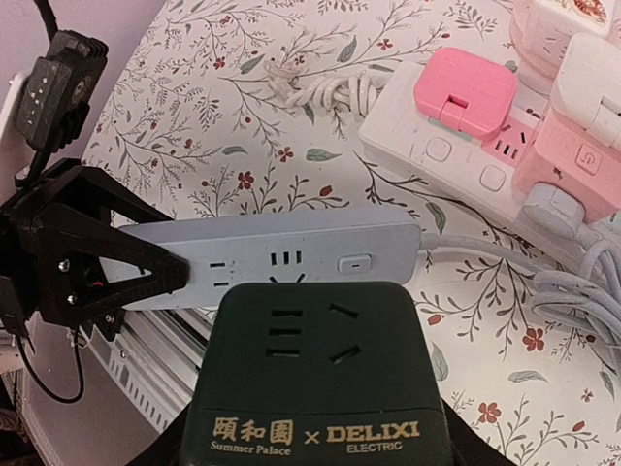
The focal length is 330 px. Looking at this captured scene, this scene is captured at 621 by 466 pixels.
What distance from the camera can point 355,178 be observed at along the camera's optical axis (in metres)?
0.26

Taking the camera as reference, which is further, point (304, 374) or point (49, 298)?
point (49, 298)

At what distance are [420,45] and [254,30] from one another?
195mm

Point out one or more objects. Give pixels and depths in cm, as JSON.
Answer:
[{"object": "grey strip", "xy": [282, 261], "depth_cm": 16.5}]

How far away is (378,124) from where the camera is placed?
228 millimetres

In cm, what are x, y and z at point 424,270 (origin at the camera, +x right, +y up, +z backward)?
(8.2, -2.8, -23.2)

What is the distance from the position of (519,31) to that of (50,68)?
0.31 metres

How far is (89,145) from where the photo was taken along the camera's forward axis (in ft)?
1.46

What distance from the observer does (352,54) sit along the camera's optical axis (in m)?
0.28

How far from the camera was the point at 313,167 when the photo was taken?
278 millimetres

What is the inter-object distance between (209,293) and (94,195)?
8.8 centimetres

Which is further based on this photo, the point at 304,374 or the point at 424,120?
the point at 424,120

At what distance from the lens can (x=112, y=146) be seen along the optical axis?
0.41m

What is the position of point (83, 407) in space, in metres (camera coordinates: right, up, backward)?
(-0.346, -0.266, -0.370)

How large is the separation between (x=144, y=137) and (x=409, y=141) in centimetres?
33.4

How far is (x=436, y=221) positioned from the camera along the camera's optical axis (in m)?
0.23

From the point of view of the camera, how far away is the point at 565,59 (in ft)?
0.37
